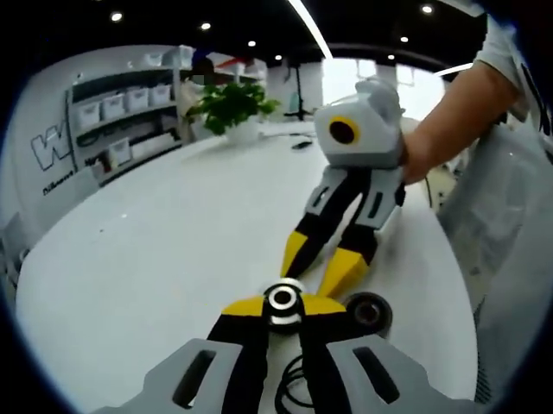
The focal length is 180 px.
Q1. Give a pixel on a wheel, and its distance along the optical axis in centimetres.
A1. (284, 297), 12.7 cm

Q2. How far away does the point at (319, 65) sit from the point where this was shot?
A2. Approximately 349.7 cm.

